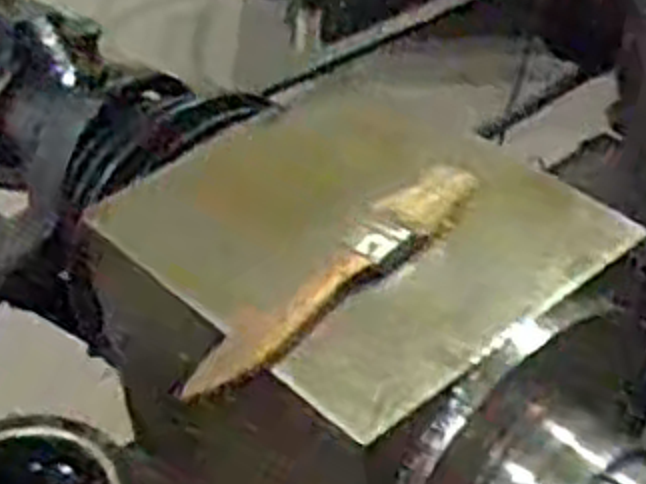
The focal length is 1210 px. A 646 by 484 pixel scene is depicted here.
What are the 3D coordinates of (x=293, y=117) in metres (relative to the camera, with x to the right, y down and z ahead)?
(-0.015, -0.060, 0.588)

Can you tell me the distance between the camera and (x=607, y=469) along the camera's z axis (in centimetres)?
44.1

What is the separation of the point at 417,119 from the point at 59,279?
20.0 cm

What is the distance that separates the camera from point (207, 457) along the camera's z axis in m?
0.66

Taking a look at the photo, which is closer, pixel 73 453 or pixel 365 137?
pixel 365 137

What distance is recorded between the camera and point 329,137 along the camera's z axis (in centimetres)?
60.1

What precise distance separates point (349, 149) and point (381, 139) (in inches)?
0.72

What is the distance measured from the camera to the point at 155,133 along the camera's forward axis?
635 millimetres

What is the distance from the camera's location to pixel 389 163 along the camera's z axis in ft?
2.01

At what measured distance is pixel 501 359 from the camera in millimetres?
430

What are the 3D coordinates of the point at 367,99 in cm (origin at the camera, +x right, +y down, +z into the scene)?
(2.2, -7.2, 61.0)

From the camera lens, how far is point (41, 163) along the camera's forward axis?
59.9cm

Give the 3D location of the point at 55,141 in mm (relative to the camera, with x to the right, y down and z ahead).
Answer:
(-131, -49, 593)

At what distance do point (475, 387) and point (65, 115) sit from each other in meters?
0.27

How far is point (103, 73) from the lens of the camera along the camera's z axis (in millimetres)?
617

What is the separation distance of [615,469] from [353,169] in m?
0.23

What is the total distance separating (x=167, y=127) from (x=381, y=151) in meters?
0.12

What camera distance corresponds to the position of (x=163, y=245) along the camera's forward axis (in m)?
0.54

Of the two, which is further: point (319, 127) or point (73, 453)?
point (73, 453)

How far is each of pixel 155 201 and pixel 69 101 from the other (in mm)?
103

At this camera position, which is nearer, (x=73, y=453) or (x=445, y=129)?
(x=445, y=129)
